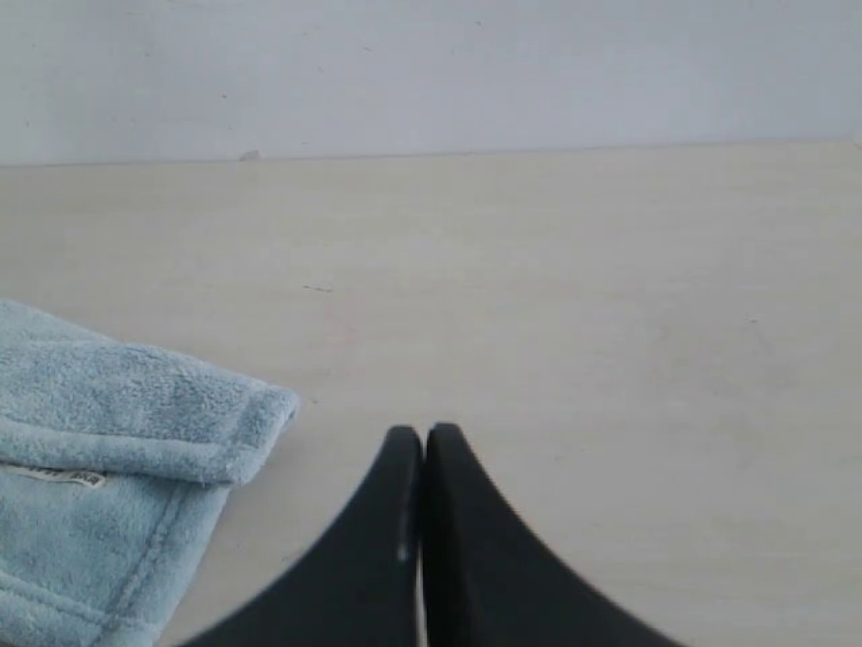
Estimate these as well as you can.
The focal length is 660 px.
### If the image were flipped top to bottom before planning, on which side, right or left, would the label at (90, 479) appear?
left

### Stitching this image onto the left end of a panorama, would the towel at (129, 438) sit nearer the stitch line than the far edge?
no

